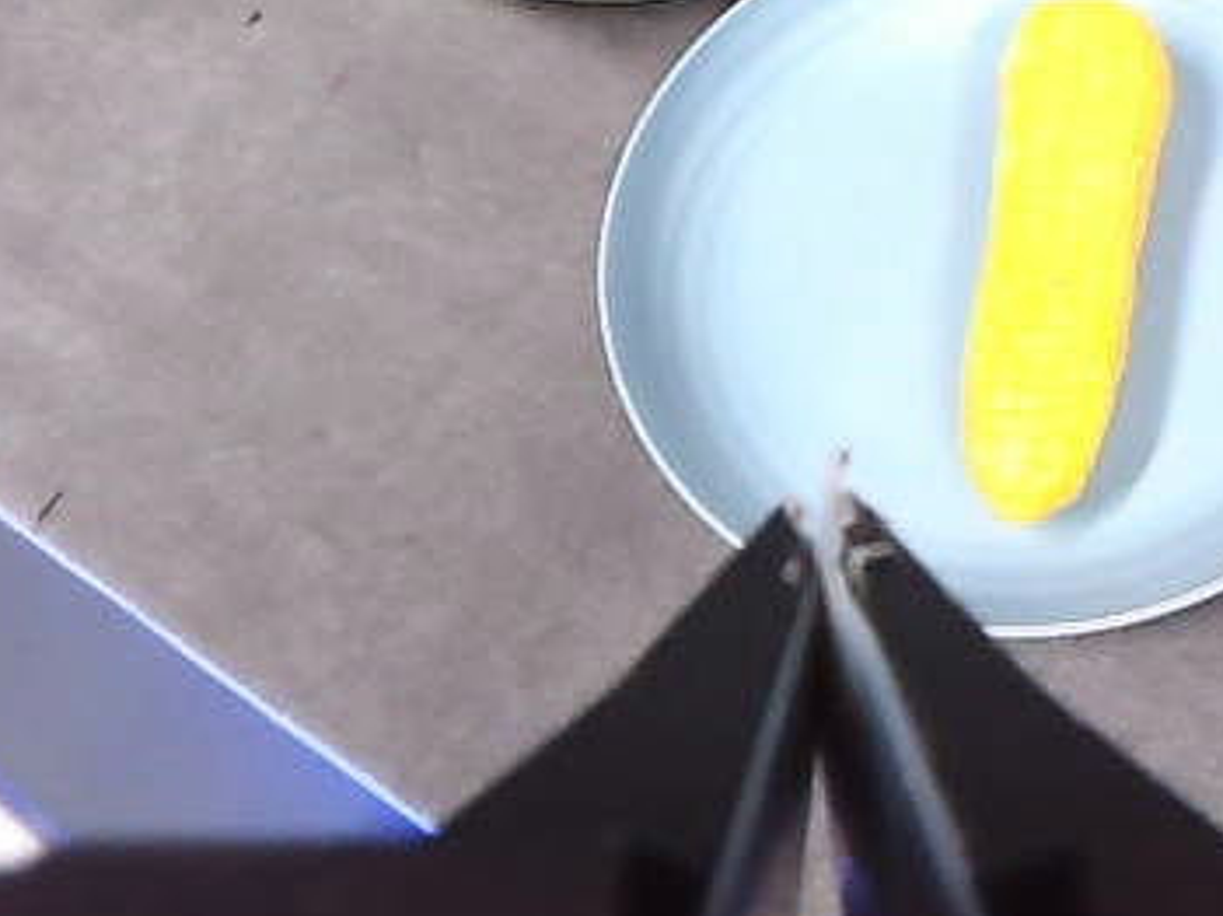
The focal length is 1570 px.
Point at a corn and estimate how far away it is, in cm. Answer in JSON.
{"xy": [1088, 85], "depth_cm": 36.7}
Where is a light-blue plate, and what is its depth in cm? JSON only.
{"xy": [801, 190], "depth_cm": 40.7}
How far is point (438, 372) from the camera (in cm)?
40.6
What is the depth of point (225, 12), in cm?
48.4
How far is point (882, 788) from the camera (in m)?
0.095
